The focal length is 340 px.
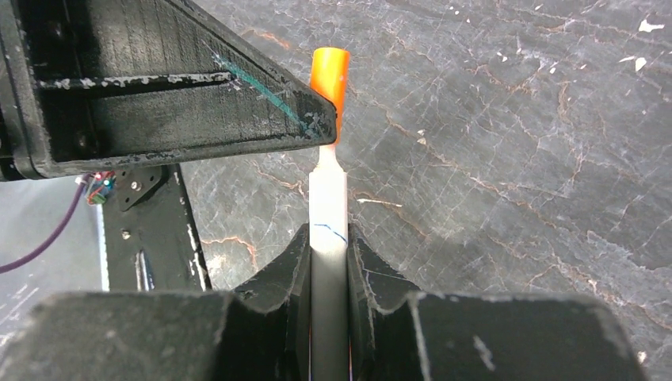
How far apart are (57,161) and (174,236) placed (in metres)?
0.258

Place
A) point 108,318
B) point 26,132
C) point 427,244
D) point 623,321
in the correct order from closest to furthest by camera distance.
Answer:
point 108,318, point 26,132, point 623,321, point 427,244

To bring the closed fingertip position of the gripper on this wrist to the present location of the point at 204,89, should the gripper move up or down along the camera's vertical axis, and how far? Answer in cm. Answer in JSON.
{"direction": "up", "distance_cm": 4.7}

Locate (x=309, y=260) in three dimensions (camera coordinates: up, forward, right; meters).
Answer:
(-0.021, 0.104, -0.007)

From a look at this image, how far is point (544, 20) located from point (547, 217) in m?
0.137

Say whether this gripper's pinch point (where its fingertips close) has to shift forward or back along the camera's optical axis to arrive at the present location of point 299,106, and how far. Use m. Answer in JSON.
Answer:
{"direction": "back", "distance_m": 0.044}

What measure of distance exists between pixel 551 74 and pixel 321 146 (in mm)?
187

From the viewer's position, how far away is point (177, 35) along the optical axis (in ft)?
0.325

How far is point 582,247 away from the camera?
7.08 inches

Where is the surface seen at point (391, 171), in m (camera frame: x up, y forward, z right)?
(0.014, 0.246, 0.041)

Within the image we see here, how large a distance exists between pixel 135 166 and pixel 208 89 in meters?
0.031

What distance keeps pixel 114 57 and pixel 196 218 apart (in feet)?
0.805

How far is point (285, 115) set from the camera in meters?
0.106

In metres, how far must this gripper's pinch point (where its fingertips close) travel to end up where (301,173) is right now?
0.140

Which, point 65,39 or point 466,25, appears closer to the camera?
point 65,39

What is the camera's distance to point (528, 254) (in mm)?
190

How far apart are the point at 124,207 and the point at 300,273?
35.7cm

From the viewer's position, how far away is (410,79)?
264mm

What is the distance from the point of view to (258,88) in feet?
0.341

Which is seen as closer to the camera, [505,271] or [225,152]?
[225,152]

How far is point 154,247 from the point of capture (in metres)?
0.336

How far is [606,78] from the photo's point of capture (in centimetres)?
20.1

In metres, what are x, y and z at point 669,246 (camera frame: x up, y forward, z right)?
(-0.026, 0.164, 0.162)

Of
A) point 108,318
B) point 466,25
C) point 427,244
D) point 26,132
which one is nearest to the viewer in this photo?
point 108,318

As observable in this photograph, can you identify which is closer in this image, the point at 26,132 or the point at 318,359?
the point at 26,132

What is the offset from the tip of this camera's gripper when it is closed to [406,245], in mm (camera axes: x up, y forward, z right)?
(-19, 74, 49)

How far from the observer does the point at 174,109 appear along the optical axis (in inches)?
4.03
